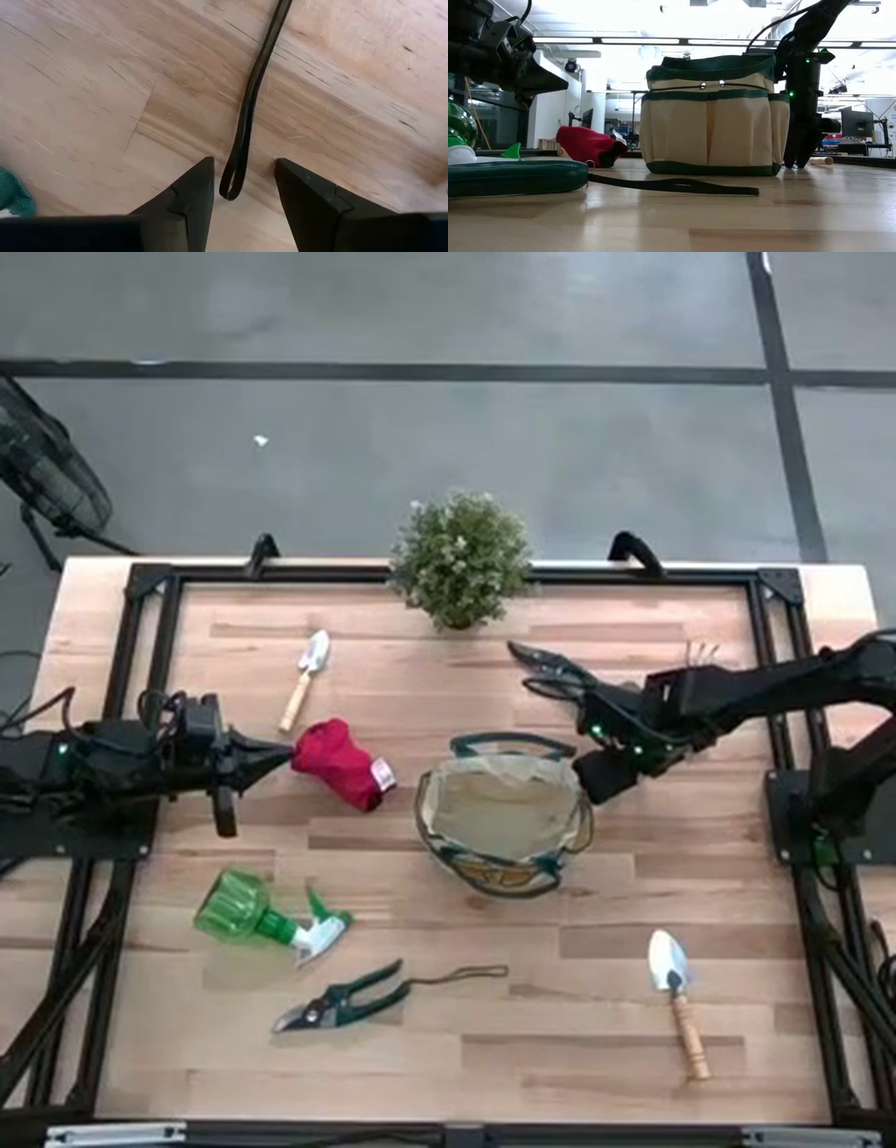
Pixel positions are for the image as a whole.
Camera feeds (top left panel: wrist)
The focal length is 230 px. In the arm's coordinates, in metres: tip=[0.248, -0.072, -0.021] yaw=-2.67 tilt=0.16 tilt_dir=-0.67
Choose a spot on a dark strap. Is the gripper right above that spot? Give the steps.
Dark strap: at (247, 112)
Going straight down, the gripper lands at: (250, 164)
Gap right in the picture ≈ -0.002 m
Gap up in the picture ≈ 0.026 m
Picture right, in the arm's axes = (cos(yaw), sin(yaw)) = (cos(-2.67), sin(-2.67)) = (-0.891, -0.454)
Picture up, in the arm's axes = (-sin(yaw), cos(yaw)) = (0.454, -0.891)
Move = gap right × picture right + gap up × picture up = -0.002 × (-0.891, -0.454) + 0.026 × (0.454, -0.891) = (0.014, -0.022) m
Goal = tip + move = (0.248, -0.072) + (0.014, -0.022) = (0.262, -0.094) m
Distance to move = √(0.014² + (-0.022)²) = 0.026 m
Lined up (within 0.02 m)? 0.026 ≥ 0.02, so no
